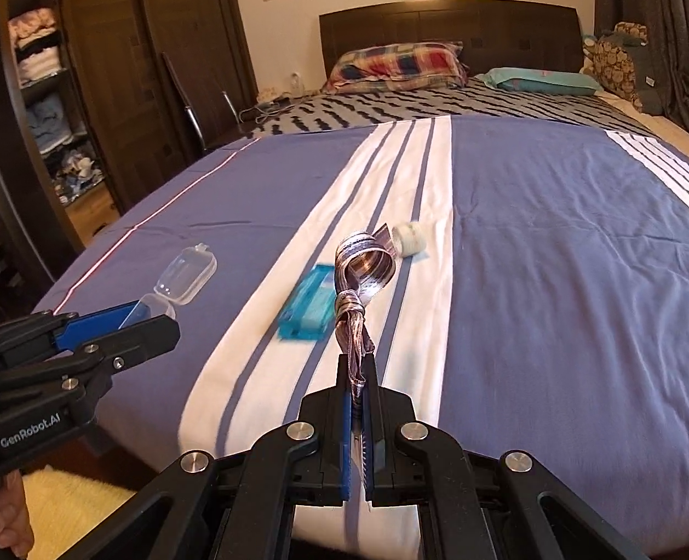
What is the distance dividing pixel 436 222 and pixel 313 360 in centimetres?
22.6

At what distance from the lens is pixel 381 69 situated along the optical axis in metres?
1.332

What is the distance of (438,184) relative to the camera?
469 millimetres

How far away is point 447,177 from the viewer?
486 mm

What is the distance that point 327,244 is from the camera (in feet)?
1.305

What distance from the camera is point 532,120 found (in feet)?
2.360

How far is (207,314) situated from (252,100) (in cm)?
210.9

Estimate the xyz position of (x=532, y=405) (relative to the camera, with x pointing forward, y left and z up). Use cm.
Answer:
(18.5, -12.2, -8.2)

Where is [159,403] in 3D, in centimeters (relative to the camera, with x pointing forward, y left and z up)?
(25.8, 16.8, -11.1)

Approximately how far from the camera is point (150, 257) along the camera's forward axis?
1.556ft

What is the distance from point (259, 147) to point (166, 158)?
0.919m

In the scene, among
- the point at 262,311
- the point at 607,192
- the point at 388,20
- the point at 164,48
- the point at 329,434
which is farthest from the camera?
the point at 388,20

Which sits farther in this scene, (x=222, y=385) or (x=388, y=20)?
(x=388, y=20)

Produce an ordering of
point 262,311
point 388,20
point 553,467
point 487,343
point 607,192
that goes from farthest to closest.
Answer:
1. point 388,20
2. point 607,192
3. point 262,311
4. point 487,343
5. point 553,467

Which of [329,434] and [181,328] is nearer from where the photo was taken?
[329,434]

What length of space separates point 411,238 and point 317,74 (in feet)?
6.276

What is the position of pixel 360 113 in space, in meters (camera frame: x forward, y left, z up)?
(1.086, -0.054, 0.587)

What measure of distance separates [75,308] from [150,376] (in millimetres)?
271

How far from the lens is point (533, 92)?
112.4cm

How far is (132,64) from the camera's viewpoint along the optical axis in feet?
3.621

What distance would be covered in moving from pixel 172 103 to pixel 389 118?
1.174 meters

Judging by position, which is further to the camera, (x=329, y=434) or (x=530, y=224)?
(x=530, y=224)

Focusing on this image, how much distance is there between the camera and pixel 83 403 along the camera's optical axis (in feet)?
0.274
